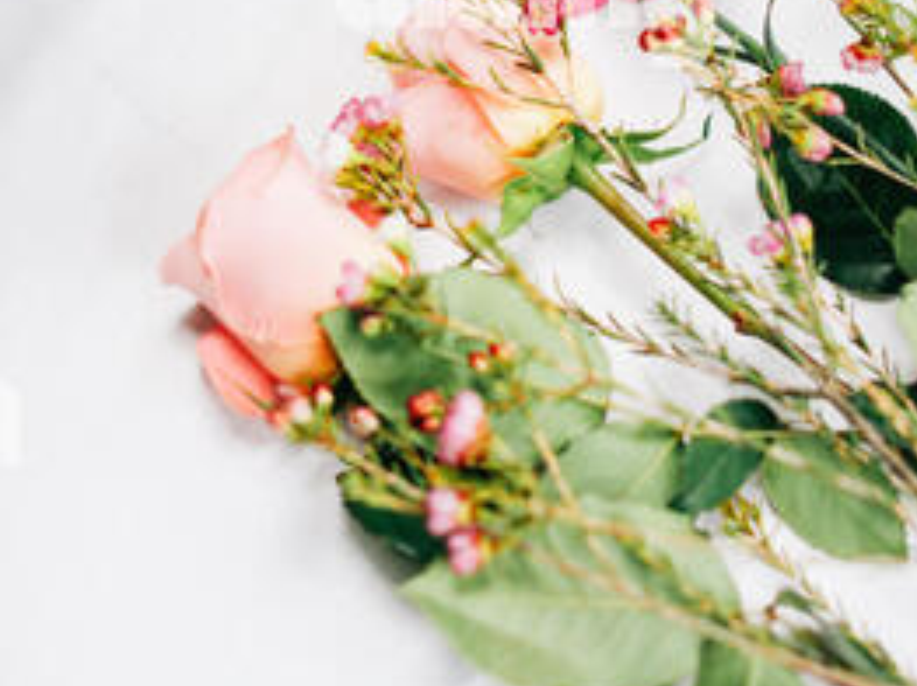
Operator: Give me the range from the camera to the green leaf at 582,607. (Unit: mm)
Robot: 595 mm.
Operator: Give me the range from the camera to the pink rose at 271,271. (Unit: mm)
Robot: 647 mm.
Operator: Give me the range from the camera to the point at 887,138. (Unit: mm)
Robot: 659 mm.
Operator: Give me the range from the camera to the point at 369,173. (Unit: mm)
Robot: 652 mm.
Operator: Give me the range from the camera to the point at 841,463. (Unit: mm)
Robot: 628 mm.
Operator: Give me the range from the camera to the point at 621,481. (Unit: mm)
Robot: 623 mm.
